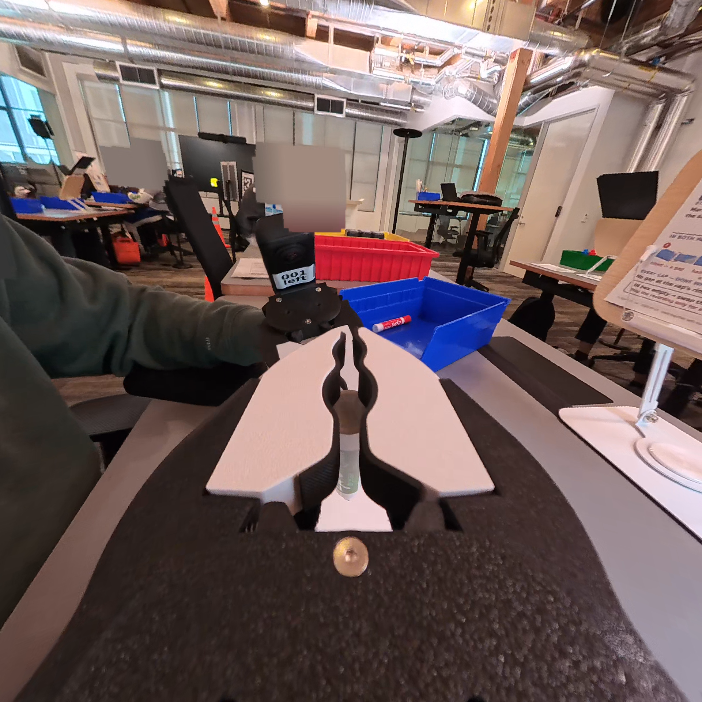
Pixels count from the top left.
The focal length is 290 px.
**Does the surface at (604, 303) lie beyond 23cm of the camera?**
Yep

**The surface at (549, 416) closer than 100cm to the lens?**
Yep

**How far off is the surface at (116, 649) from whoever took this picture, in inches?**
Around 1.6in

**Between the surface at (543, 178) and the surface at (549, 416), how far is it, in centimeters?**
Around 612.8cm

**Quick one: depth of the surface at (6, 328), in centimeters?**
Around 28.0cm

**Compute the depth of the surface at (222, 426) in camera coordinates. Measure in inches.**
Around 3.1in

